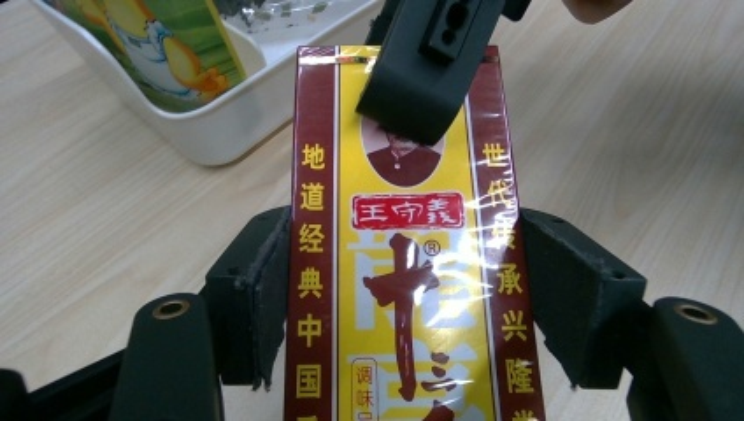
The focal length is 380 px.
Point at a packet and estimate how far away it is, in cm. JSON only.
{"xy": [411, 348], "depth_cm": 7.5}
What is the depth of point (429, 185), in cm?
8.7
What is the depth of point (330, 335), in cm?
7.6
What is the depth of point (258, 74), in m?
0.200
